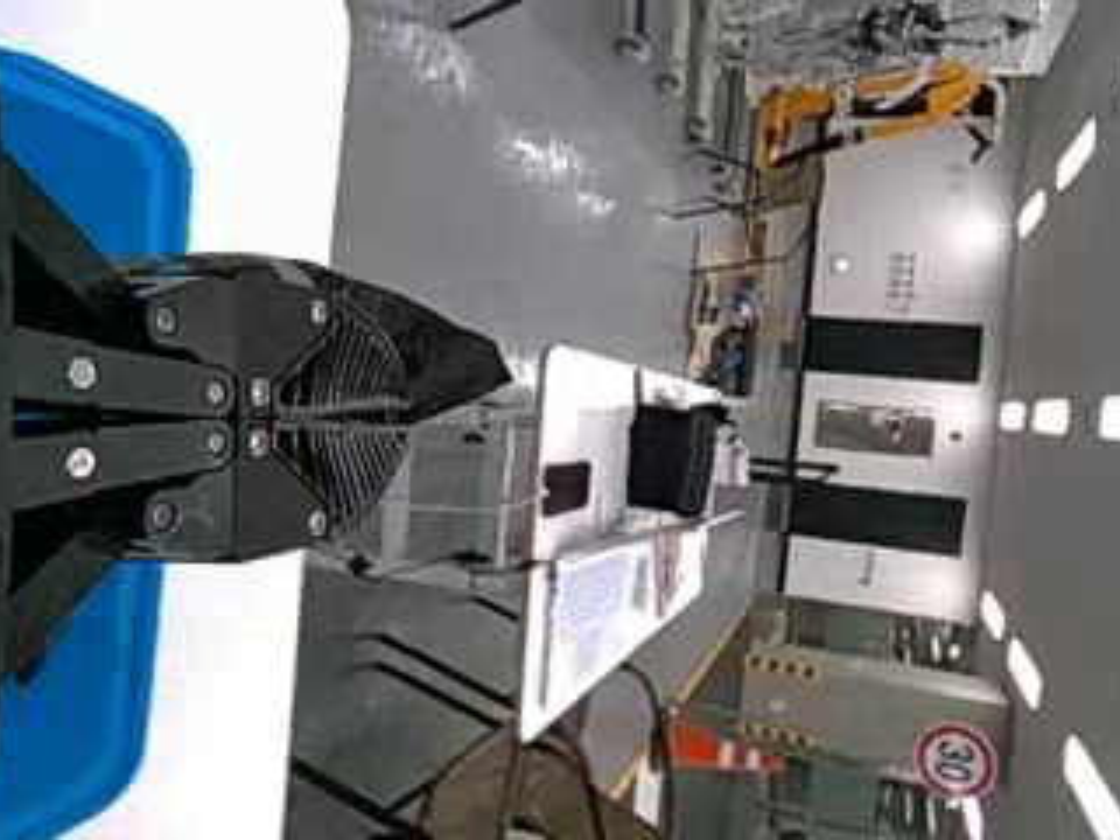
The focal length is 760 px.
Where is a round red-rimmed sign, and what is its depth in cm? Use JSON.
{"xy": [953, 747], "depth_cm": 441.6}
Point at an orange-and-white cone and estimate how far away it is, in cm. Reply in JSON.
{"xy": [701, 750], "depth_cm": 445.3}
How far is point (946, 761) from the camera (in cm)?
442.5
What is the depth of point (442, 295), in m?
2.134
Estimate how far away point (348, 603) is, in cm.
180.5
